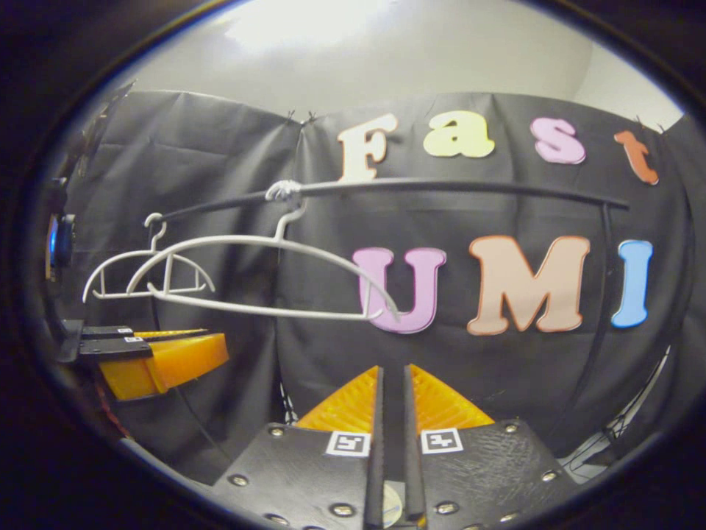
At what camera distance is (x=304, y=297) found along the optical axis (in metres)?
0.880

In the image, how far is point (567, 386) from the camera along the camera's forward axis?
0.395 m

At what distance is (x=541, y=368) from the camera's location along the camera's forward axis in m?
0.459

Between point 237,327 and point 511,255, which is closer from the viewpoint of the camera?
point 511,255

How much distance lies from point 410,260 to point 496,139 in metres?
0.562

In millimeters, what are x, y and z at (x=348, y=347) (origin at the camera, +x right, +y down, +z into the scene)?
(-22, 329, 782)

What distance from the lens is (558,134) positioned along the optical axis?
44.3 cm

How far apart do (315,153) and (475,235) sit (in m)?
0.845

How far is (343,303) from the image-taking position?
0.805 metres

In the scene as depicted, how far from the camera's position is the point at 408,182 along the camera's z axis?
26.8 centimetres

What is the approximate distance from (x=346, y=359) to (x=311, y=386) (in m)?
0.247

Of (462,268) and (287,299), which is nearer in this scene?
(462,268)

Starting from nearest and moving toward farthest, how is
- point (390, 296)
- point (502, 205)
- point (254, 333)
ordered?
point (502, 205), point (390, 296), point (254, 333)

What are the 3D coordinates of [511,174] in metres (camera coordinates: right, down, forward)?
(0.463, -0.322, 0.540)

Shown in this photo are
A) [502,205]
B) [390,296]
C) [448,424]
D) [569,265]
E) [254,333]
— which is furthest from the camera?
[254,333]

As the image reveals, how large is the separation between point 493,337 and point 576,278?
1.031ft

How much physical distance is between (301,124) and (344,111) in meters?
0.298

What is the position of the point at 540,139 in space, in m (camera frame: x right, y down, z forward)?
(0.596, -0.494, 0.483)

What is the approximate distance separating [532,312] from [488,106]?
0.855 meters

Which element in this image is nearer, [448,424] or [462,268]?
[448,424]

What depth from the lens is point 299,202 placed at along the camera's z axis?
1.022 feet

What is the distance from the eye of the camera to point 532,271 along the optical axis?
0.484m

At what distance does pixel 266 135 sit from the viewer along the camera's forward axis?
948mm
